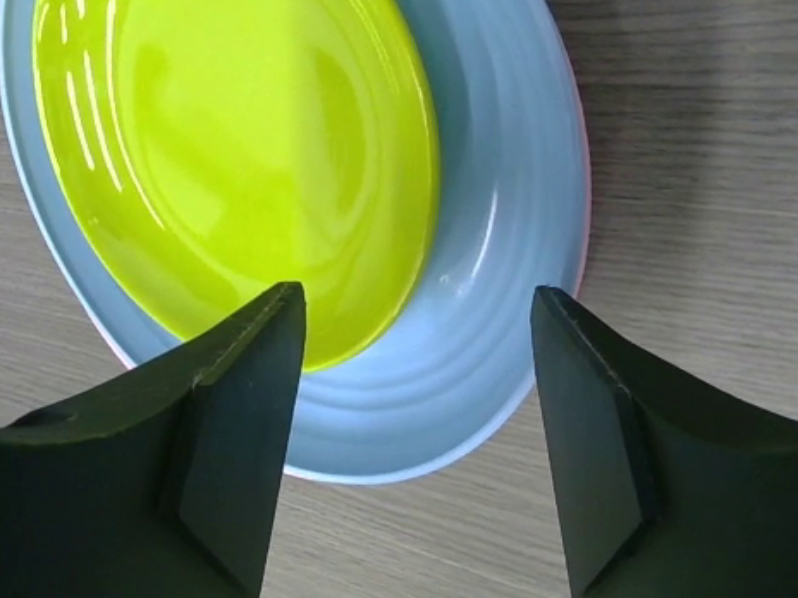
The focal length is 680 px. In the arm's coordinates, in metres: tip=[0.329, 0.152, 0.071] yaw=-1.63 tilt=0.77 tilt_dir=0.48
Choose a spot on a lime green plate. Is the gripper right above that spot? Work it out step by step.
Lime green plate: at (231, 90)
Where the gripper would land: (479, 256)
Offset right in the image: about -0.077 m
Offset up in the image: about 0.043 m
Image right, in the arm's axes = (cos(yaw), sin(yaw)) = (cos(-1.63), sin(-1.63)) = (-0.059, -0.998)
Image up, in the arm's axes = (-sin(yaw), cos(yaw)) = (0.998, -0.059)
Move = offset right * image right + offset up * image up = -0.077 * (-0.059, -0.998) + 0.043 * (0.998, -0.059) = (0.047, 0.074) m
Goal = tip + move = (0.329, 0.152) + (0.047, 0.074) = (0.376, 0.226) m
Length of the move = sqrt(0.047^2 + 0.074^2) = 0.088 m
Lined up (within 0.02 m)? 0.088 >= 0.02, so no
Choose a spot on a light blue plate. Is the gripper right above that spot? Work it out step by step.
Light blue plate: at (392, 416)
Where the gripper would land: (479, 256)
Offset right in the image: about -0.028 m
Offset up in the image: about -0.056 m
Image right, in the arm's axes = (cos(yaw), sin(yaw)) = (cos(-1.63), sin(-1.63)) = (-0.059, -0.998)
Image up, in the arm's axes = (-sin(yaw), cos(yaw)) = (0.998, -0.059)
Move = offset right * image right + offset up * image up = -0.028 * (-0.059, -0.998) + (-0.056) * (0.998, -0.059) = (-0.054, 0.031) m
Goal = tip + move = (0.329, 0.152) + (-0.054, 0.031) = (0.275, 0.183) m
Length of the move = sqrt((-0.054)^2 + 0.031^2) = 0.062 m
Lined up (within 0.02 m)? 0.062 >= 0.02, so no
